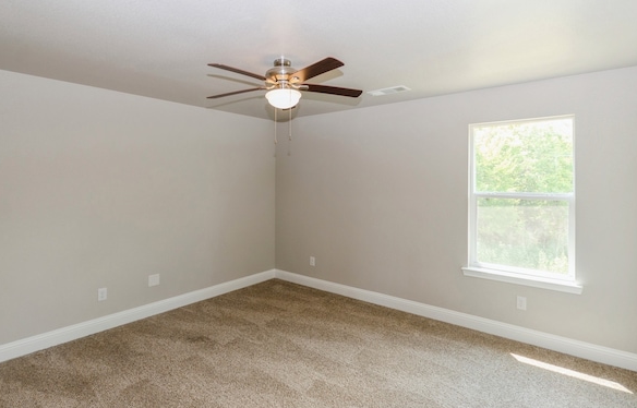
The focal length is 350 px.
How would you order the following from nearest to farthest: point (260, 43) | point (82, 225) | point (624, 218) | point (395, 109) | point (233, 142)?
point (260, 43), point (624, 218), point (82, 225), point (395, 109), point (233, 142)

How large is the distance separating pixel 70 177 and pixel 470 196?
156 inches

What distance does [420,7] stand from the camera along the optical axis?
1855 mm

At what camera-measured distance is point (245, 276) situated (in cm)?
507

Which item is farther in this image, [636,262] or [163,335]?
[163,335]

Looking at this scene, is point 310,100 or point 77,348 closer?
point 77,348

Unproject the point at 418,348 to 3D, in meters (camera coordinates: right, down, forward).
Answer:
(0.93, 1.34, 3.21)

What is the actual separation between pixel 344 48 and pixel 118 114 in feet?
8.50

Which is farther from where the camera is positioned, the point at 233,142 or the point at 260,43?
the point at 233,142

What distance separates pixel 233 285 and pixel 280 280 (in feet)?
2.48

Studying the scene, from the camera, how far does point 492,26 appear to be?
2.07 meters

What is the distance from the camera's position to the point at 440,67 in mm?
2804

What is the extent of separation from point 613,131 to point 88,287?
16.3 feet

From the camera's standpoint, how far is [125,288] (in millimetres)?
3831

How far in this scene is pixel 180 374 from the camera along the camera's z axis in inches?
110

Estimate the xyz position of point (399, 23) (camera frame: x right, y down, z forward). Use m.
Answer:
(0.48, -1.06, 2.05)

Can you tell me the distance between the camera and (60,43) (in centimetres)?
239

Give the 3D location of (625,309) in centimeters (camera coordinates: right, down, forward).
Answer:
(252, 86, 281)

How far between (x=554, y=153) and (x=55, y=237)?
4671 millimetres

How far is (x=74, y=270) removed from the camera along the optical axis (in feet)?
11.3

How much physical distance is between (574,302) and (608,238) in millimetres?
626

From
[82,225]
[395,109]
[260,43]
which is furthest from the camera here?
[395,109]

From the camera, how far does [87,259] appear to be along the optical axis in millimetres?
3526
